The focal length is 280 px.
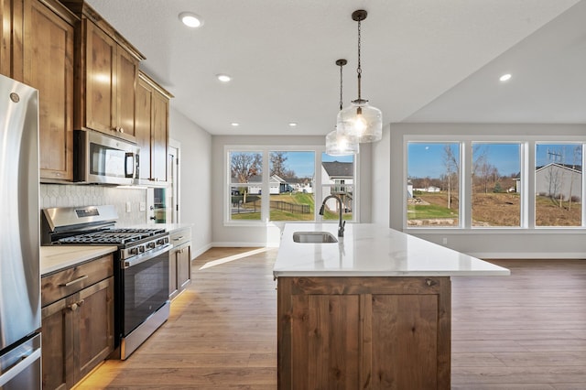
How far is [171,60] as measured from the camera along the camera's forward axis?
2.72 metres

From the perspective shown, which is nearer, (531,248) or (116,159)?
(116,159)

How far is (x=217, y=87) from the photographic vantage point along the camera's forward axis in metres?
3.46

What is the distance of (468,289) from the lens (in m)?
3.65

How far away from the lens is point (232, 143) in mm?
6383

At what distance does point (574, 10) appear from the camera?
2.29 m

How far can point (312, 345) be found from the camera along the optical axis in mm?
1453

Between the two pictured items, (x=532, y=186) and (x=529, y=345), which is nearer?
(x=529, y=345)

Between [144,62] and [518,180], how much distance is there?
6562 mm

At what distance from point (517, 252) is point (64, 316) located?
675 cm

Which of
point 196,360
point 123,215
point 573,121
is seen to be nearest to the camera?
point 196,360

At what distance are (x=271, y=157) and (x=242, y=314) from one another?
4.14m

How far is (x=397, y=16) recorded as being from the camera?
200cm

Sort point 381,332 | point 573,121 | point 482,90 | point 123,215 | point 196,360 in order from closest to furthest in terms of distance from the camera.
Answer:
point 381,332 < point 196,360 < point 123,215 < point 482,90 < point 573,121

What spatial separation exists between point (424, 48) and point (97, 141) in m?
2.77

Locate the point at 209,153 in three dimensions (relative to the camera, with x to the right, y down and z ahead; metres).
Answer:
(-1.83, -0.91, 6.18)

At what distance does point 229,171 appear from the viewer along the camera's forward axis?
21.3 feet

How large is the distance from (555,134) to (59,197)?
7728 millimetres

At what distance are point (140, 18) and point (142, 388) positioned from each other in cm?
254

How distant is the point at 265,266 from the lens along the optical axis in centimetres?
470

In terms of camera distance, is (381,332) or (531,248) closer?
(381,332)

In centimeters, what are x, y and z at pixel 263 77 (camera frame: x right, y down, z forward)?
(-33, -130, 314)

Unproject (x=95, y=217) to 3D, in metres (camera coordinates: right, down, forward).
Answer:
(-1.83, 0.21, 2.63)
